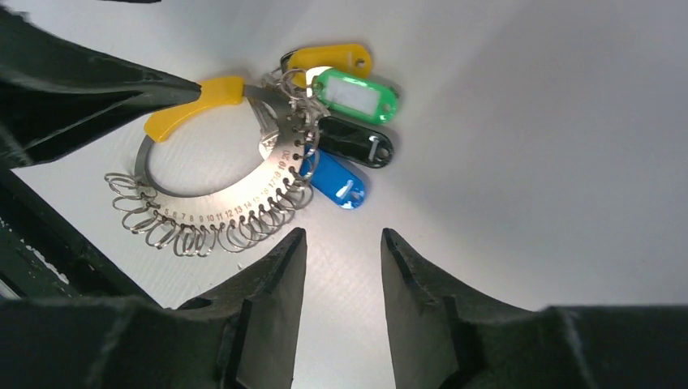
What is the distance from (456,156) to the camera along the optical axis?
7.56 inches

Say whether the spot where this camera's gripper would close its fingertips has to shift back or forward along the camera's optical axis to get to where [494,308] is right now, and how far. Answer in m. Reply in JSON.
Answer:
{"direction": "back", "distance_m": 0.079}

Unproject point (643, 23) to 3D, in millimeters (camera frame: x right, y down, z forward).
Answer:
(140, -81, 164)

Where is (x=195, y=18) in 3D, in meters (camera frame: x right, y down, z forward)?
(-0.095, -0.110, 0.216)

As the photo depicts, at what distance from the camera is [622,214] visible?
177 millimetres

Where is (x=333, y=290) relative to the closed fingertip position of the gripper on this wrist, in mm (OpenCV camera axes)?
(-7, 43, 71)

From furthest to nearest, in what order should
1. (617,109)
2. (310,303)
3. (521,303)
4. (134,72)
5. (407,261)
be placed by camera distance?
1. (310,303)
2. (521,303)
3. (617,109)
4. (134,72)
5. (407,261)

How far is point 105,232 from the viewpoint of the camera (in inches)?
10.13

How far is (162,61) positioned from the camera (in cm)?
22.6

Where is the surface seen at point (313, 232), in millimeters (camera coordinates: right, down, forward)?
(-21, 24, 218)

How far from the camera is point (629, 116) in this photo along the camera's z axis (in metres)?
0.170

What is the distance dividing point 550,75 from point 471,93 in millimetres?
39

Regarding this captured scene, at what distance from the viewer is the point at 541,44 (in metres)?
0.175

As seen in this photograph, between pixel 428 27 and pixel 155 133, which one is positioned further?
pixel 155 133

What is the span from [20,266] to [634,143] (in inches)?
16.91

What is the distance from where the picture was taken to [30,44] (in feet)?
0.336

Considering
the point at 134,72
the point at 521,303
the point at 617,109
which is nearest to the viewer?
the point at 134,72

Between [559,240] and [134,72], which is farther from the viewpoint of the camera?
[559,240]

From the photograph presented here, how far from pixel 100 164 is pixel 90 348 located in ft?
0.888

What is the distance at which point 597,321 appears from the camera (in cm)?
3.2

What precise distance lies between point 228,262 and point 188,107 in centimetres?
10.5

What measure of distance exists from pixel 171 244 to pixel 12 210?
156 millimetres

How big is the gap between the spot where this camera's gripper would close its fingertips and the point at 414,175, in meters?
0.070

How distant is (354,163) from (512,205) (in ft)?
0.298

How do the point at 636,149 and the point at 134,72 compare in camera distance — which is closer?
the point at 134,72

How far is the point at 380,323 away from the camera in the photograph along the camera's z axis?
0.217 m

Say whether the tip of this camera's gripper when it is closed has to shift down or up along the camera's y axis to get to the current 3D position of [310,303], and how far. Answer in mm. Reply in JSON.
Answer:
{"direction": "down", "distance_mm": 53}
